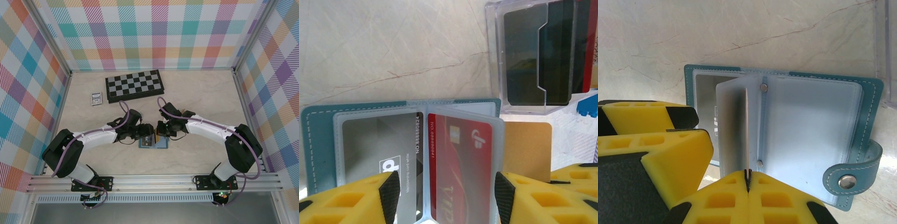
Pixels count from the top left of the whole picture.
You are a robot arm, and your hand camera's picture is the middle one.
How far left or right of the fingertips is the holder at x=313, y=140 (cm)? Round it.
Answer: Left by 7cm
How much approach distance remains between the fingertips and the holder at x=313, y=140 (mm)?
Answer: Roughly 10mm
